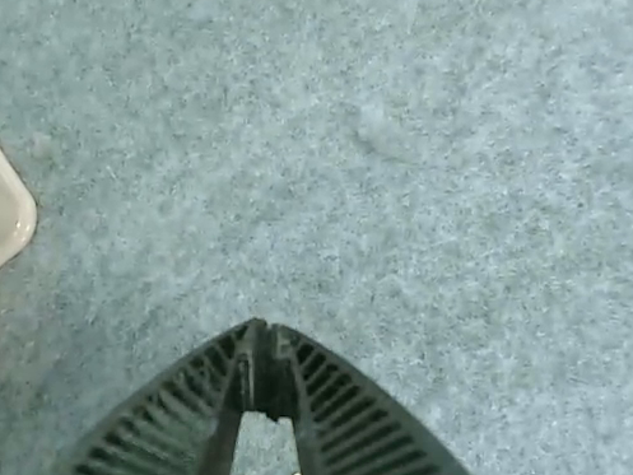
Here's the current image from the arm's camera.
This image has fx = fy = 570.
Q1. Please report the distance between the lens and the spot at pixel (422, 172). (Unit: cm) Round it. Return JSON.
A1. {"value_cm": 22}

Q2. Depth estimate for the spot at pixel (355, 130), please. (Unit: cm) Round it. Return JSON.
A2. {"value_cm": 23}

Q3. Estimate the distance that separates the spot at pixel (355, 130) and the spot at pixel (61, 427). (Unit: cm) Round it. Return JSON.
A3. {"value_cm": 17}

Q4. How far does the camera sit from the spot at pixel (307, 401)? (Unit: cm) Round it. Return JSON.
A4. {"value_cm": 10}

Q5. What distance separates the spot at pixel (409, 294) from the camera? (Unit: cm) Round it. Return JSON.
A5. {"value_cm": 21}

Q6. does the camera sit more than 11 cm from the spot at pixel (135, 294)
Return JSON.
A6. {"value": true}

